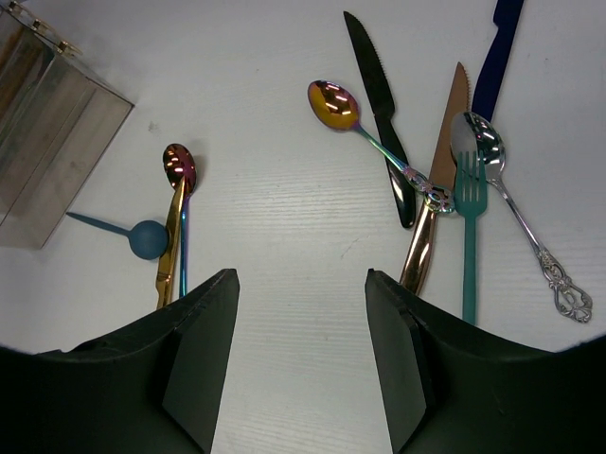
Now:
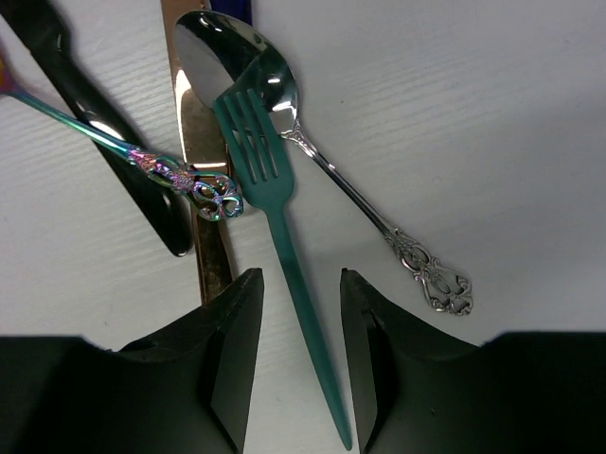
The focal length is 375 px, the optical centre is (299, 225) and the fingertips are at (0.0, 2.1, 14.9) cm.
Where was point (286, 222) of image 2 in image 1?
[476, 227]
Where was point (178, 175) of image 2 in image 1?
[424, 184]
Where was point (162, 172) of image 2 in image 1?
[416, 181]
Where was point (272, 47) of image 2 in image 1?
[497, 134]
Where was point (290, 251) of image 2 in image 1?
[472, 245]
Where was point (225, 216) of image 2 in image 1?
[442, 211]
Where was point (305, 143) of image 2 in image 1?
[501, 188]
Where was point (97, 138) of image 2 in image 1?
[388, 157]
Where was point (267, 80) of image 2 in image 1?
[491, 148]
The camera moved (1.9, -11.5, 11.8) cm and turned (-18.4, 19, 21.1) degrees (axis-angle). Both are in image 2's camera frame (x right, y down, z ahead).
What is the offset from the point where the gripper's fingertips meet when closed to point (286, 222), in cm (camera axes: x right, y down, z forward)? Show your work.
Match in image 1: (476, 227)
Lens distortion: small
With the camera's turn undone = (476, 227) rotated by (18.4, -19, -21.1) degrees = (316, 68)
Shift in y = 68 - 222 = -154 px
Pixels from centre = 68 - 225 = -157 px
Depth = (focal length * move down - pixels from centre * move ahead) / shift = (375 * (-11.5) - (-157) * 11.8) / (-154) = (-4312.5 - (-1852.6)) / (-154) = -2459.9 / (-154) = 16.0 cm
Right of the camera = (x - centre x) * depth / focal length = (286 - 299) * 16.0 / 375 = -0.6 cm
Down from the camera = (y - centre y) * depth / focal length = (222 - 225) * 16.0 / 375 = -0.1 cm
From the fingertips = (right, down, depth) - fingertips = (-0.6, -0.1, 16.0) - (0.0, 2.1, 14.9) = (-0.6, -2.2, 1.1) cm
Would closing now pinch that exact spot? no
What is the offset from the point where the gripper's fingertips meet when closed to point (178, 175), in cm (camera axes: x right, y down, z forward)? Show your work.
Match in image 1: (424, 184)
Lens distortion: small
With the camera's turn undone = (424, 184) rotated by (18.4, -19, -21.1) degrees = (256, 37)
Shift in y = 37 - 175 = -138 px
Pixels from centre = 37 - 225 = -188 px
Depth = (focal length * move down - pixels from centre * move ahead) / shift = (375 * (-11.5) - (-188) * 11.8) / (-138) = (-4312.5 - (-2218.4)) / (-138) = -2094.1 / (-138) = 15.2 cm
Right of the camera = (x - centre x) * depth / focal length = (178 - 299) * 15.2 / 375 = -4.9 cm
Down from the camera = (y - centre y) * depth / focal length = (175 - 225) * 15.2 / 375 = -2.0 cm
From the fingertips = (right, down, depth) - fingertips = (-4.9, -2.0, 15.2) - (0.0, 2.1, 14.9) = (-4.9, -4.1, 0.3) cm
Would closing now pinch that exact spot? no
